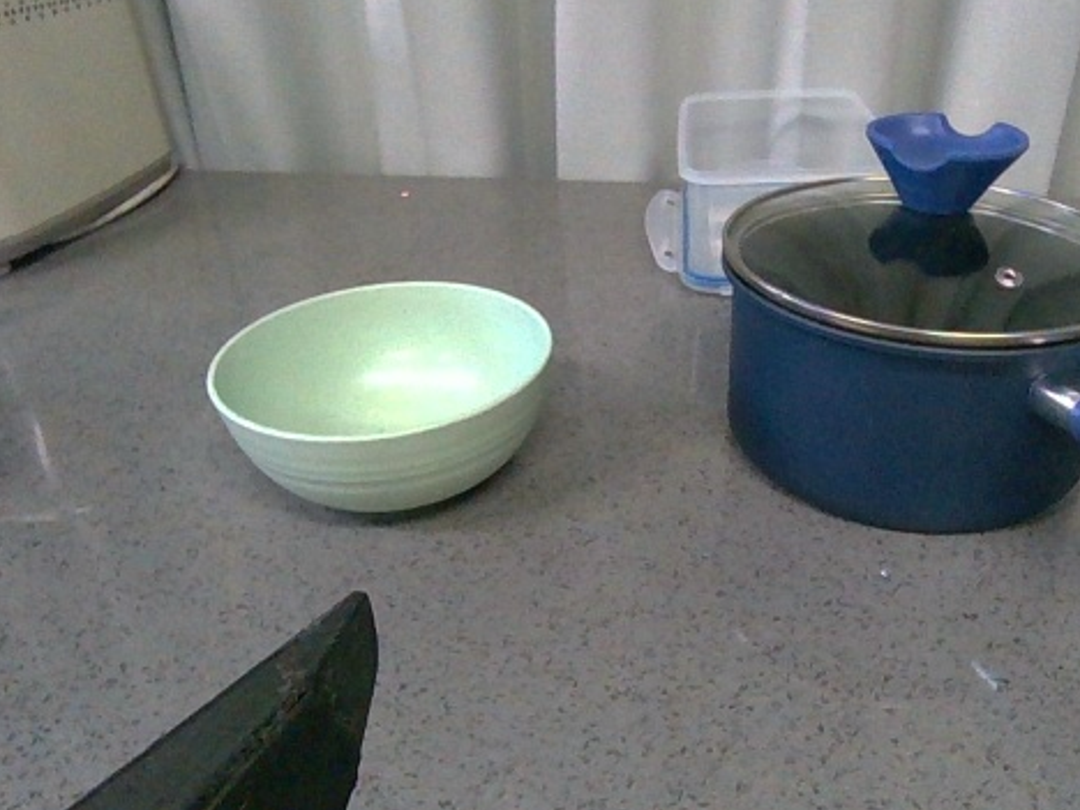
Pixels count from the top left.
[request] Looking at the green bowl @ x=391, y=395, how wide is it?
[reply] Around 12.4 cm, I'd say.
